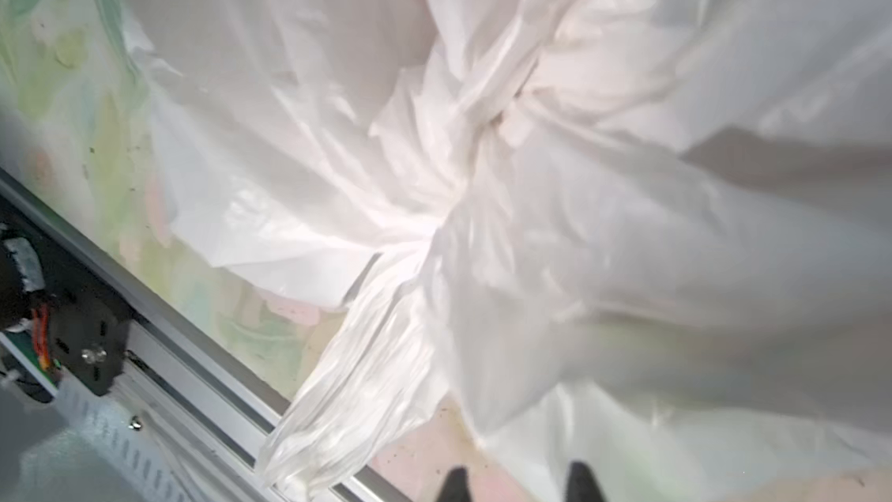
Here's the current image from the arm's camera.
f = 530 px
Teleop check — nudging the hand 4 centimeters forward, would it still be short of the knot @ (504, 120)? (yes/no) Yes
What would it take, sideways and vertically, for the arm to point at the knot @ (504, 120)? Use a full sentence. The lateral and vertical move bringing the gripper in line with the knot @ (504, 120) is 0.0 centimeters right and 4.4 centimeters up.
